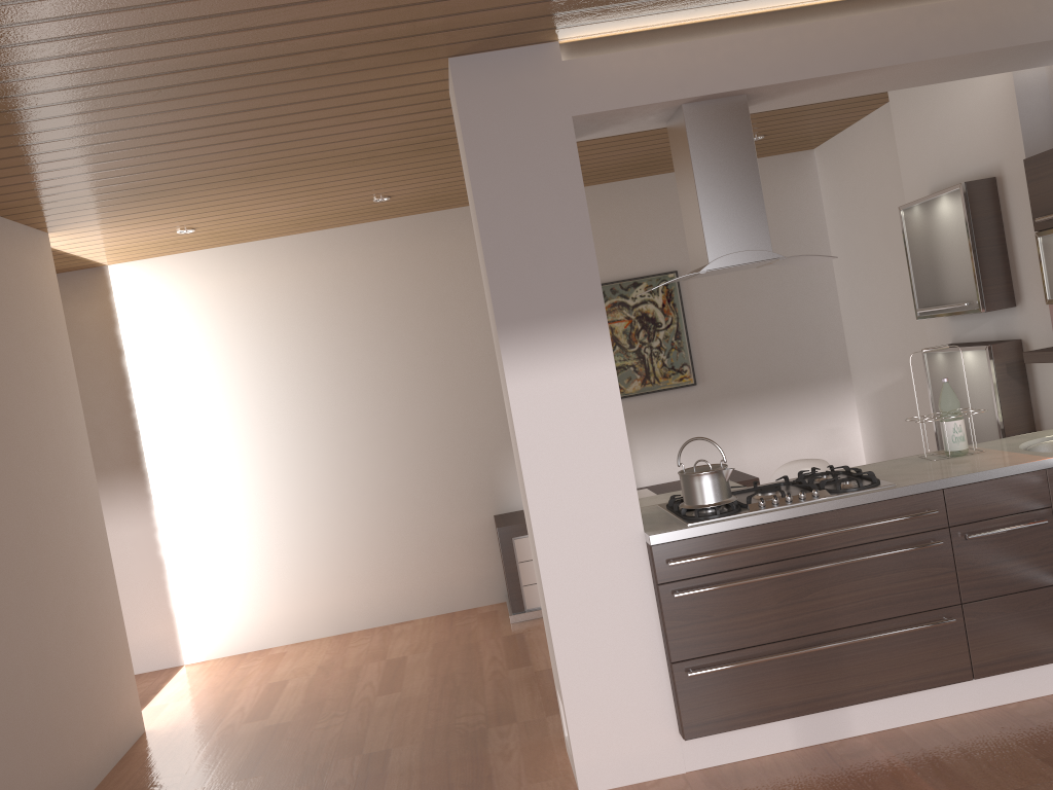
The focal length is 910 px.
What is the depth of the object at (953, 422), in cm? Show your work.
Opposite edges: (945, 378), (957, 455)
Real size ≈ 31.7 cm
Size in the image = √((957 − 945)² + (455 − 378)²) = 78 px
Distance = focal length × real size / size in the image = 910 × 31.7 / 78 = 369.8 cm
